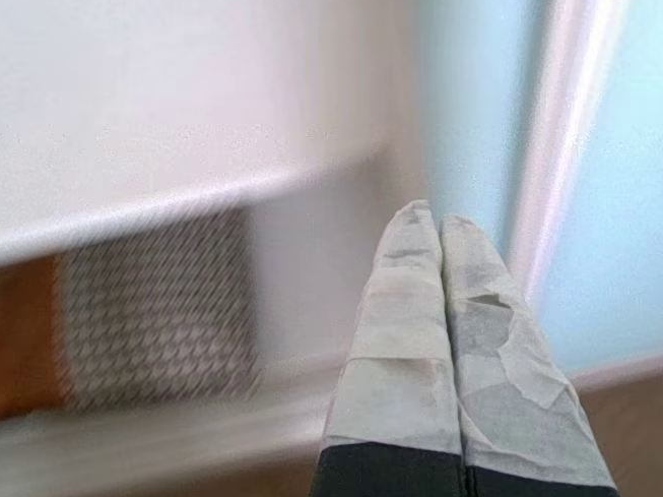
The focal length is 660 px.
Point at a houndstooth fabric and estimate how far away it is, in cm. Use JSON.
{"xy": [155, 286], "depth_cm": 83.6}
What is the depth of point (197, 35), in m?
0.563
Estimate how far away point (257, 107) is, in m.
0.522
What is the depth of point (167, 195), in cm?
49.6
